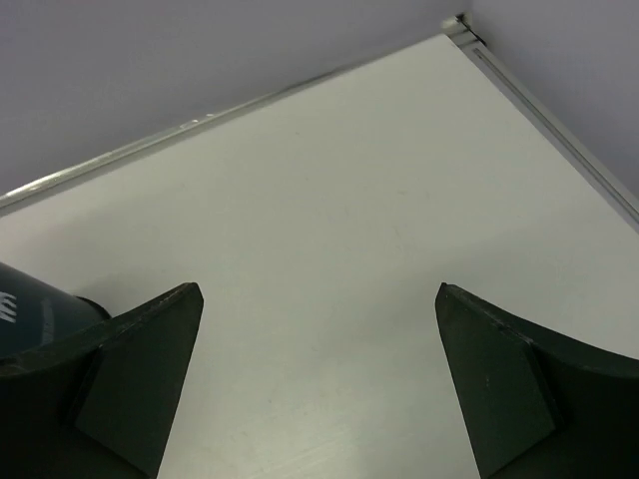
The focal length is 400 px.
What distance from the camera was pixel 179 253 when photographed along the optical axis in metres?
0.475

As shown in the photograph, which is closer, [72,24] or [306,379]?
[306,379]

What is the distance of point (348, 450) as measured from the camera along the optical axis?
1.066 ft

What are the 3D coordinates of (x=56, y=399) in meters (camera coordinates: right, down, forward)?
(-0.046, 0.029, 0.070)

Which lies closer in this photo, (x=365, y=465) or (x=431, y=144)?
(x=365, y=465)

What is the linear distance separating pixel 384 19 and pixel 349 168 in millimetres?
261

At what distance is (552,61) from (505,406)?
0.504 metres

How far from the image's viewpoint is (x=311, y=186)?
47.9cm

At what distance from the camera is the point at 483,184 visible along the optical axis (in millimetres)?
422

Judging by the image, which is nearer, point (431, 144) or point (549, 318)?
point (549, 318)

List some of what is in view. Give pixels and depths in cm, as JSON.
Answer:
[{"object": "bin", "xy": [30, 300], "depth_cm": 34.6}]

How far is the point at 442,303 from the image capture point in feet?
0.465

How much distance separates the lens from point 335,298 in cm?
39.7

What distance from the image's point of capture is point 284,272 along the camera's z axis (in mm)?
428

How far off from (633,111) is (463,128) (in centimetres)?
16.0

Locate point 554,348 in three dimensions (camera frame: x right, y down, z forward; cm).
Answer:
(5.0, 2.3, 8.2)

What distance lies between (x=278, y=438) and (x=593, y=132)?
18.35 inches

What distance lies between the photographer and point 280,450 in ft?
1.109
